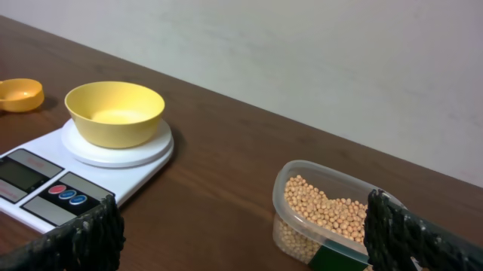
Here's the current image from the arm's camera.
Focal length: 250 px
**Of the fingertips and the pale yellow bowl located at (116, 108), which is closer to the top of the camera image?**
the pale yellow bowl located at (116, 108)

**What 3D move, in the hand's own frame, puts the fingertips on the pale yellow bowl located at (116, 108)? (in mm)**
181 millimetres to the left, 43 millimetres down and 267 millimetres forward

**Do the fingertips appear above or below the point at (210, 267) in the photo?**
above

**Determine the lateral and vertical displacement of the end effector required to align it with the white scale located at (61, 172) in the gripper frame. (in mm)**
207 millimetres to the left and 86 millimetres down

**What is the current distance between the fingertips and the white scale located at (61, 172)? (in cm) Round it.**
28 centimetres

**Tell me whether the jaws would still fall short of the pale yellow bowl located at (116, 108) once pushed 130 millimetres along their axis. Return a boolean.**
true

